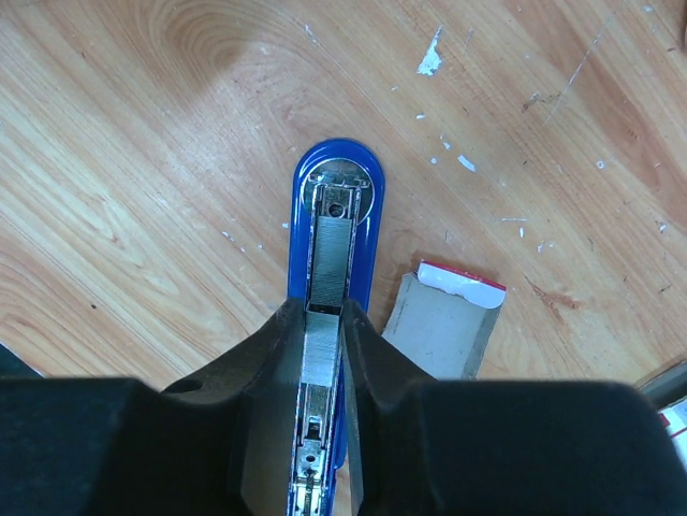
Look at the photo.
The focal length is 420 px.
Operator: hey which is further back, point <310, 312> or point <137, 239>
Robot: Point <137, 239> is deeper.
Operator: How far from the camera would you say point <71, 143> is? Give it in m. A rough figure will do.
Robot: 0.17 metres.
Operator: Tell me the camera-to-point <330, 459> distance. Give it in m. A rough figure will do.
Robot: Its depth is about 0.18 metres.
